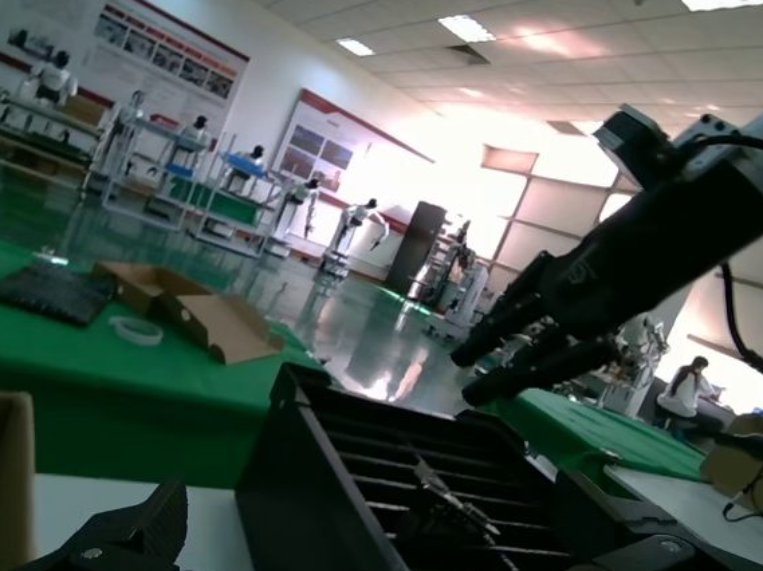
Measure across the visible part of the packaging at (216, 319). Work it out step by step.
Physical size ≈ 42.6 cm
Endpoints: (118, 263), (273, 353)
Apparent size = √((273 − 118)² + (353 − 263)²) = 179 px
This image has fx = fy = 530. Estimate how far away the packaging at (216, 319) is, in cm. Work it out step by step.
Depth = focal length × physical size ÷ apparent size = 530 × 42.6 ÷ 179 = 126.1 cm
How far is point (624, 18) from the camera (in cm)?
468.8
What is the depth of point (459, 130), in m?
8.76
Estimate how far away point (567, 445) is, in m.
1.60
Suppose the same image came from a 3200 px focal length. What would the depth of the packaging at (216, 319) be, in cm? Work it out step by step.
Depth = focal length × physical size ÷ apparent size = 3200 × 42.6 ÷ 179 = 761.6 cm
